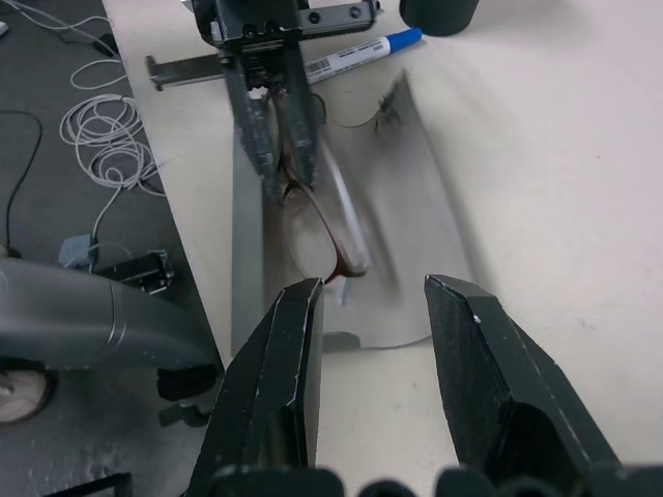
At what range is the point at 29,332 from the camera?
0.35m

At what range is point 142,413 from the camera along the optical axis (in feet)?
2.66

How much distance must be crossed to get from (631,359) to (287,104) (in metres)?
0.20

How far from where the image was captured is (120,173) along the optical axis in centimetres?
103.5

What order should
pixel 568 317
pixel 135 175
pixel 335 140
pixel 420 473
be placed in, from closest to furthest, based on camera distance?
1. pixel 420 473
2. pixel 568 317
3. pixel 335 140
4. pixel 135 175

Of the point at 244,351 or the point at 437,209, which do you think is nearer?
the point at 244,351

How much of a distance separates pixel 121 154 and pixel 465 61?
1.02 meters

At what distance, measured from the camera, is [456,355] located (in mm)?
80

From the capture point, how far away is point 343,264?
196 mm

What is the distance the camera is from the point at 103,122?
111.3 cm

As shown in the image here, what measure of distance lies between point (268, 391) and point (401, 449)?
128 millimetres

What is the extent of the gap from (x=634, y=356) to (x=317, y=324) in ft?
0.60

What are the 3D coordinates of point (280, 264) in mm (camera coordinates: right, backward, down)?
(-22, -196, 7)

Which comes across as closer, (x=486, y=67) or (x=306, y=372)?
(x=306, y=372)

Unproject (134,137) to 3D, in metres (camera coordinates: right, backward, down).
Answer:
(-0.523, -1.097, -0.307)

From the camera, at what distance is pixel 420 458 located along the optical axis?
0.17 m

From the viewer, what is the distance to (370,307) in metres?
0.19

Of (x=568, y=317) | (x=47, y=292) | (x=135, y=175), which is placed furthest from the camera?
(x=135, y=175)

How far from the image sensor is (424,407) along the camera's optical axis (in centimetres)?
17.4

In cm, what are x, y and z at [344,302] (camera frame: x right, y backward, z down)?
(0.8, -19.0, 2.5)

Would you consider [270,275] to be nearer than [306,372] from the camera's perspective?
No

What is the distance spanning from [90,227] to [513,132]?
0.98 m

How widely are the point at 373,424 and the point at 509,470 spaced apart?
0.11m
